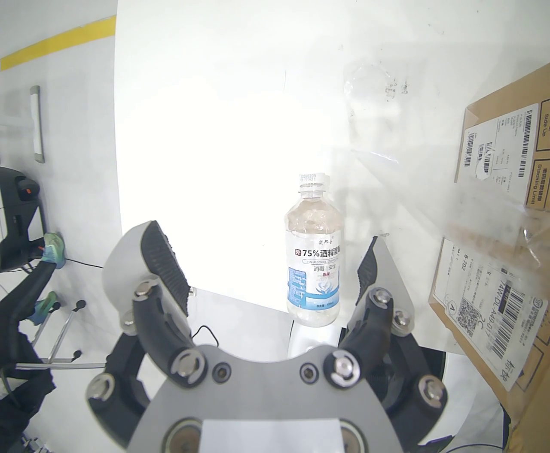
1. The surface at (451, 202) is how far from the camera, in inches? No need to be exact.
9
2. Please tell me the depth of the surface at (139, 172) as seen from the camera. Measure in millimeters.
335
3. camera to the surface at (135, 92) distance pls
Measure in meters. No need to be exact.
0.30
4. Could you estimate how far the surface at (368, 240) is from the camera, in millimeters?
261
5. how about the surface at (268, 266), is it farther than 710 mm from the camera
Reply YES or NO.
NO
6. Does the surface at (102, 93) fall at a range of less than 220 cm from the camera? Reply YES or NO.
YES
